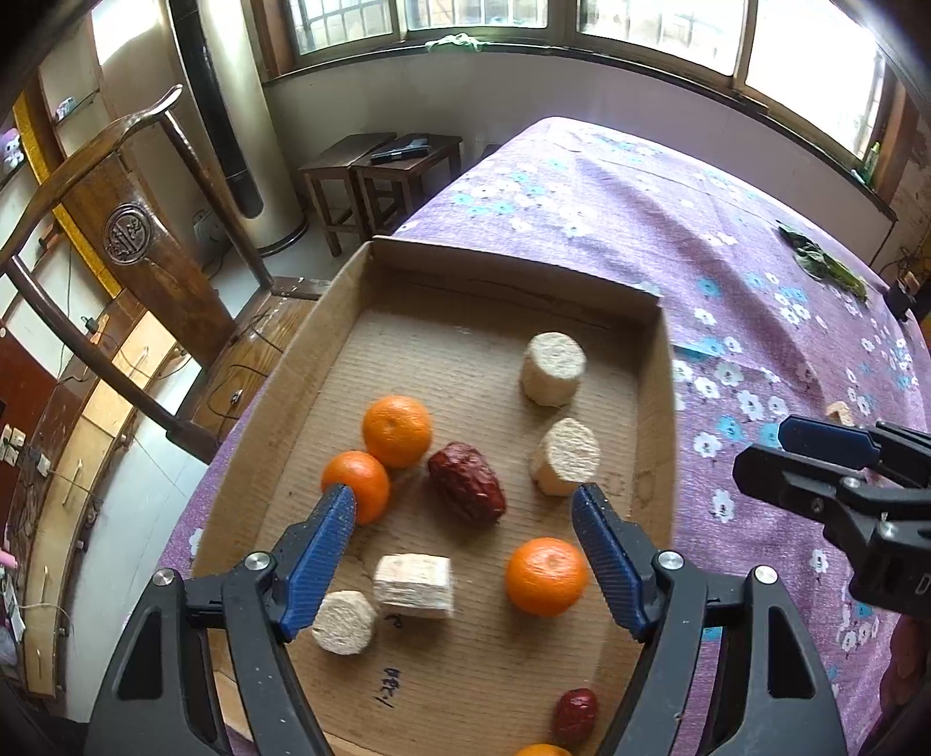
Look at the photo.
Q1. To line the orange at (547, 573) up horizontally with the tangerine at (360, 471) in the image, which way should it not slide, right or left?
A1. right

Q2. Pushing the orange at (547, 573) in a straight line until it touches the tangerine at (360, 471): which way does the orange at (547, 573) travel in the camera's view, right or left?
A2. left

